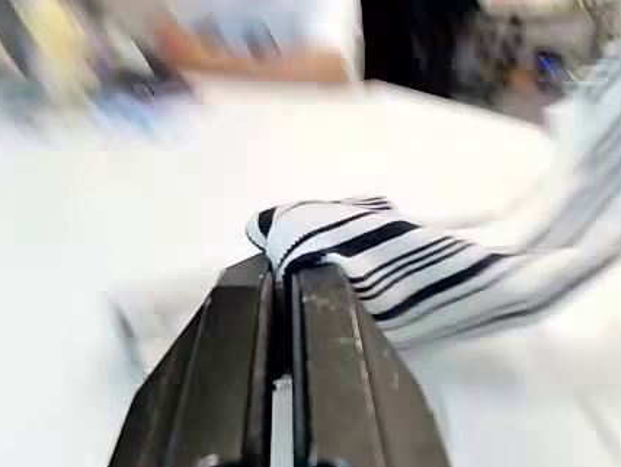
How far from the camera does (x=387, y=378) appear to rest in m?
0.062

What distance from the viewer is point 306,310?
0.070 metres

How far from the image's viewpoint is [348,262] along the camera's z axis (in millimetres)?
97

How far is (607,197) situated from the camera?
19.4cm

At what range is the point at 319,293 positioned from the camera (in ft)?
0.241

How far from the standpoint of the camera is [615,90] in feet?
0.643

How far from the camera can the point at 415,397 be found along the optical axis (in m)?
0.061

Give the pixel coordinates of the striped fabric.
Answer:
(410, 265)
